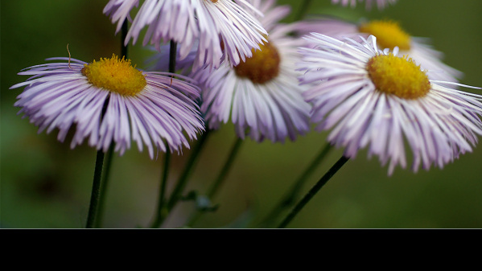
Q: Looking at this photo, what's the depth of the bouquet of flowers at (x=241, y=39)? (Unit: mm)
A: 157 millimetres
Q: Which is larger when measured along its greatest length, the daisy flower at (x=388, y=104) or the flower disc floret at (x=397, y=76)?
A: The daisy flower
Q: What's the camera's distance to the daisy flower at (x=388, y=104)? (Unit: mm)
A: 155 millimetres
Q: What depth does the camera see the green stem at (x=181, y=182) at? (Unit: mm)
A: 187 millimetres
